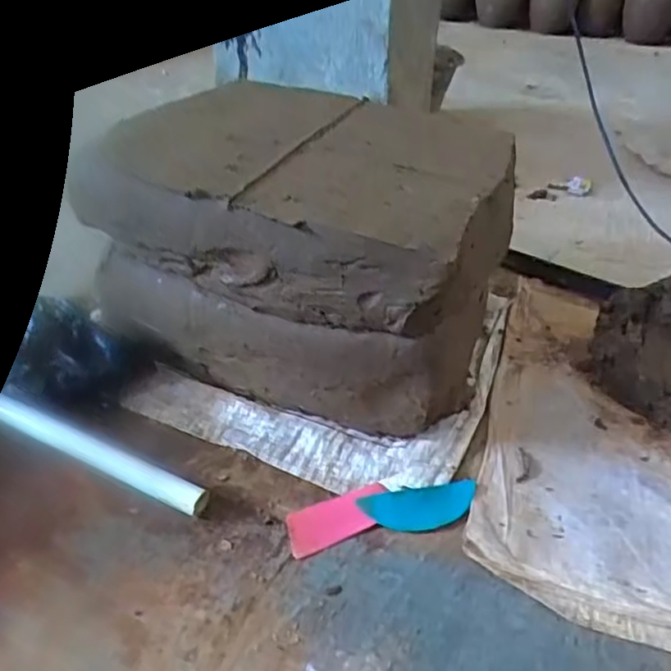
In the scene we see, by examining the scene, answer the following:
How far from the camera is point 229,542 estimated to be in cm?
57.5

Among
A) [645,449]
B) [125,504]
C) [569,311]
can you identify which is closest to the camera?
[125,504]

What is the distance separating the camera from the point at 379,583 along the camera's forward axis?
55.4 centimetres

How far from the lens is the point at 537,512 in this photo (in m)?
0.620

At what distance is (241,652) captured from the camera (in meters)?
0.496

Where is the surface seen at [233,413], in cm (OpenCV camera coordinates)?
(-11.0, 8.4, 70.8)

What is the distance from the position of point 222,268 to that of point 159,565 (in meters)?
0.275

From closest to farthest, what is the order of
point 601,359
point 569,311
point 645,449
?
point 645,449 → point 601,359 → point 569,311

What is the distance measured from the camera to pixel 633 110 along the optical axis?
2.054m

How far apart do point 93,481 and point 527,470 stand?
42.3cm

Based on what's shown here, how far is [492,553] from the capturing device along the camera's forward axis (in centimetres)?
57.7

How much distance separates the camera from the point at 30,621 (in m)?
0.501

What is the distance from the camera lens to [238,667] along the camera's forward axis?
48.6 cm

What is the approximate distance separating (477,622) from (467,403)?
0.288m

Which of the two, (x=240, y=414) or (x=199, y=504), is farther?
(x=240, y=414)

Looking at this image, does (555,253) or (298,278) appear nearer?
(298,278)

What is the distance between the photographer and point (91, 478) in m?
0.618

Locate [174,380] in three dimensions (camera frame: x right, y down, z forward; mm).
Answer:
(-180, 50, 732)

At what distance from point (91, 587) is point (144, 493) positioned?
0.096m

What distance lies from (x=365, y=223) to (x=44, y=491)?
0.384 metres

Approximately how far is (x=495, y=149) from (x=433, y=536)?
0.448 m

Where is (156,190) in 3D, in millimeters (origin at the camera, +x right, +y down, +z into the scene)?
(-170, -137, 619)

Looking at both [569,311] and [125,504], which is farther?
[569,311]
